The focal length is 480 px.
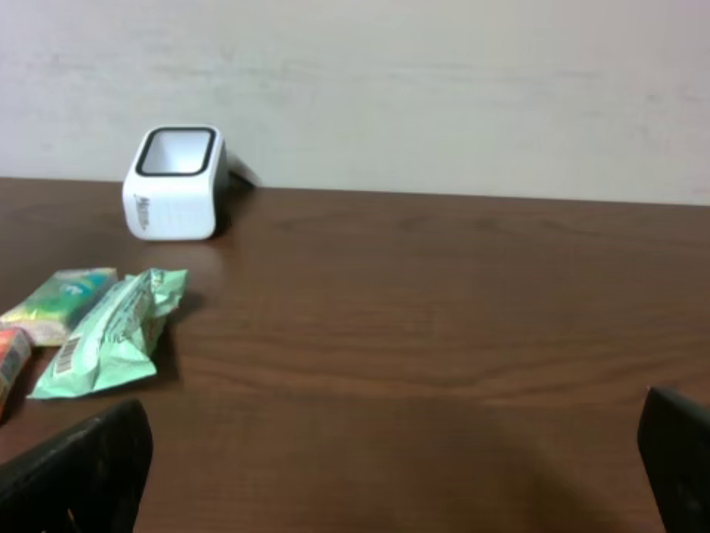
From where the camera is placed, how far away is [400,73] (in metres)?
0.540

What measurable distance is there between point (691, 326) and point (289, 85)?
1.559 ft

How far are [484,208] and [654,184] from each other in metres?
0.221

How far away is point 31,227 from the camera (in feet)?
1.752

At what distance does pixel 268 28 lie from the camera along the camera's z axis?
0.532 metres

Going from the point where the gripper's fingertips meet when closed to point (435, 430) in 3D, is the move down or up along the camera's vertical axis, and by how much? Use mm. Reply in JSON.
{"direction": "down", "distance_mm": 67}

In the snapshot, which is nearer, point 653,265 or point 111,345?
point 111,345

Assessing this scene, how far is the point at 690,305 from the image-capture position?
39.7cm

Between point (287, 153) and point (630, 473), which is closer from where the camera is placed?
point (630, 473)

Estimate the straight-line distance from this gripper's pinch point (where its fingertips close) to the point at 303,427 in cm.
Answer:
21.8

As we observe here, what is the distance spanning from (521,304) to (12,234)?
51.7cm

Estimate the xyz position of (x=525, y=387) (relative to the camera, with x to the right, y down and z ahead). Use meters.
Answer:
(0.118, 0.083, 0.322)

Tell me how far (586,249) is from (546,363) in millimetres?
194

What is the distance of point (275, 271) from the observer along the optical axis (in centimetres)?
45.3

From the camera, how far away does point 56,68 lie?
1.906 feet

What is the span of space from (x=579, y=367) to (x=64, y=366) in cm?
34.7

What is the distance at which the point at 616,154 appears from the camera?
22.04 inches

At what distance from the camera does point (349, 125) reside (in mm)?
577

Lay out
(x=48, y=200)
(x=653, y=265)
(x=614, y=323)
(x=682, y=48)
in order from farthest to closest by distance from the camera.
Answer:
1. (x=48, y=200)
2. (x=682, y=48)
3. (x=653, y=265)
4. (x=614, y=323)

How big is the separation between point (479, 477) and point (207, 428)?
0.543 ft

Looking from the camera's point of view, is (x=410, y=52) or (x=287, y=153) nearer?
(x=410, y=52)

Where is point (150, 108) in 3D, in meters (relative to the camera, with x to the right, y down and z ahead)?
(-0.246, -0.190, 0.593)

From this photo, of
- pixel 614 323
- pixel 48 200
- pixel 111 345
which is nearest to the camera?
pixel 111 345

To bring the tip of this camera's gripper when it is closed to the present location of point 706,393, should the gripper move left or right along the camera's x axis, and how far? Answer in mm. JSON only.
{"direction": "right", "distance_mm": 235}

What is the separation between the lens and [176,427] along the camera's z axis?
0.302m

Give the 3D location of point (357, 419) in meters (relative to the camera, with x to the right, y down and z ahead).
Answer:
(0.002, 0.096, 0.303)

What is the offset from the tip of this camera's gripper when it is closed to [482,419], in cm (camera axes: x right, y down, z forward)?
(7.5, 6.3, 20.5)
